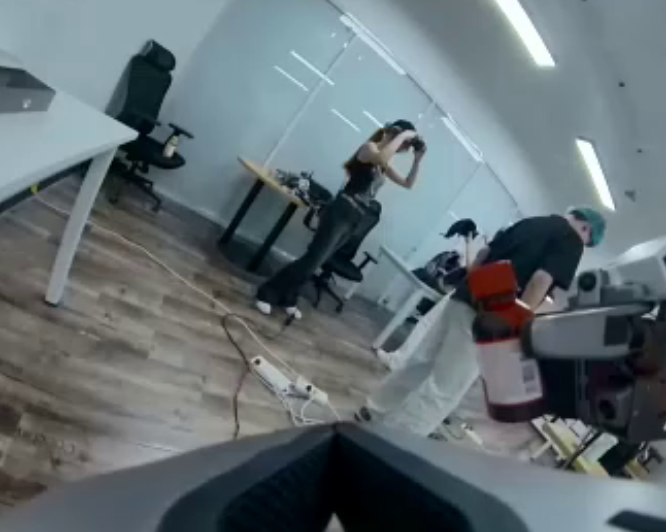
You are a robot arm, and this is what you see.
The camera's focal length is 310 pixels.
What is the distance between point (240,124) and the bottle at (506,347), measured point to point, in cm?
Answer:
~295.4 centimeters
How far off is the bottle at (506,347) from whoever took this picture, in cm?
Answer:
~16.8 centimeters
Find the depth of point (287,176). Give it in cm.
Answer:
~235.8 centimeters
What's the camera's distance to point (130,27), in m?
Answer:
~1.404 meters
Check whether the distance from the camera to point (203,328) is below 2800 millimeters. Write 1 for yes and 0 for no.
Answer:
1
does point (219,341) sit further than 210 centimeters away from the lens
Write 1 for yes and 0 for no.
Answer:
0
